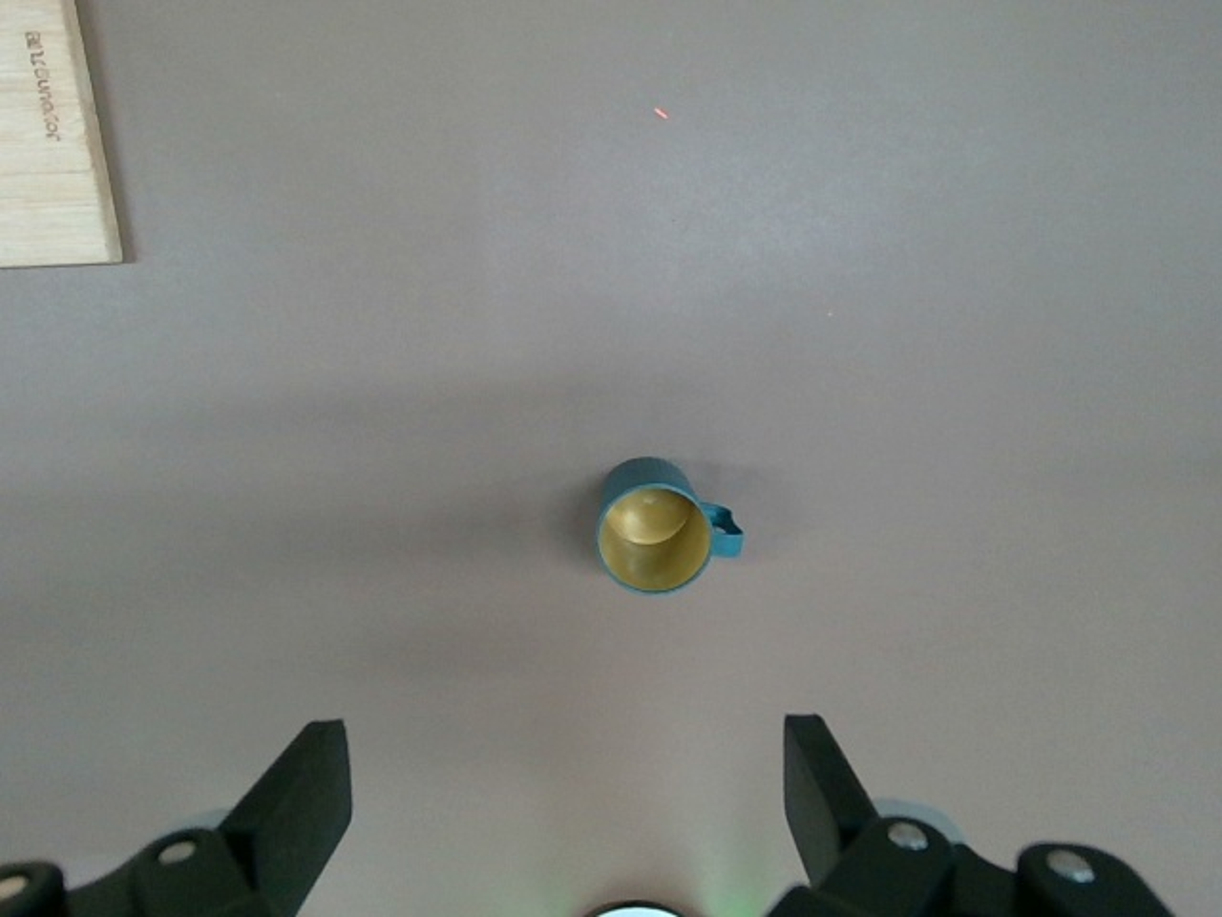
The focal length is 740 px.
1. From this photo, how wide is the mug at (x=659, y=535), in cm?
8.9
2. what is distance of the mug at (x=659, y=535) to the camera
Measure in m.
0.596
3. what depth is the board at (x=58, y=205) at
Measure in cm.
53.3
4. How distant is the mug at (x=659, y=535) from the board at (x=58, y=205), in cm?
50.9
